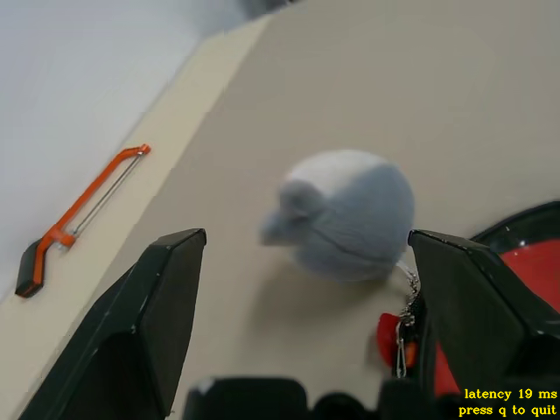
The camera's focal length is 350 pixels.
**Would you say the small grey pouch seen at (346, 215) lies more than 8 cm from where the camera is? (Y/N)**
Y

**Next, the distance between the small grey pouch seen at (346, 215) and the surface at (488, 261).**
9.6 cm

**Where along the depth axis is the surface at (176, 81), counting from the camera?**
74.5 cm

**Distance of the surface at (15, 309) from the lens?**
50.7 cm

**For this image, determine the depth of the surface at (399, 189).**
18.0 cm

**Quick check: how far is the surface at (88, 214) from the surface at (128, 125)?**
23.9 cm

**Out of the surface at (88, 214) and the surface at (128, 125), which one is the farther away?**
the surface at (128, 125)

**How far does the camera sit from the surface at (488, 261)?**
7.3 cm

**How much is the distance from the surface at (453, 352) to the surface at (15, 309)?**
61.9 cm

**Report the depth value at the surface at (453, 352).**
7.9 cm

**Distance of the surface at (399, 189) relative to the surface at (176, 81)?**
68.7 cm

